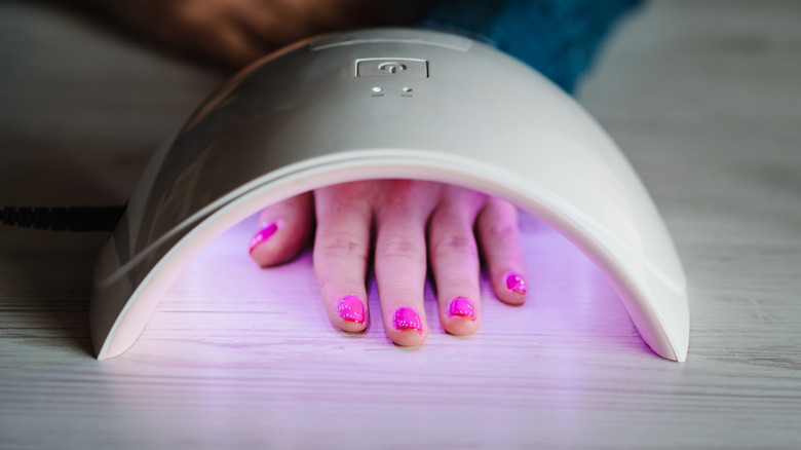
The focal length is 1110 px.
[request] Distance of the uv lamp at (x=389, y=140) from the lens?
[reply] Around 37.0 cm.
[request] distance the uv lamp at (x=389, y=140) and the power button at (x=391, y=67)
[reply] Around 4.3 cm.
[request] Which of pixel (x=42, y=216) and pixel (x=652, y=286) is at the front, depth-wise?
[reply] Pixel (x=652, y=286).
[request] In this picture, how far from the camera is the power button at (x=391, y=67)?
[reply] Around 40.2 cm.
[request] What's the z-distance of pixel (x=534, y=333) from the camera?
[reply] Around 41.5 cm.
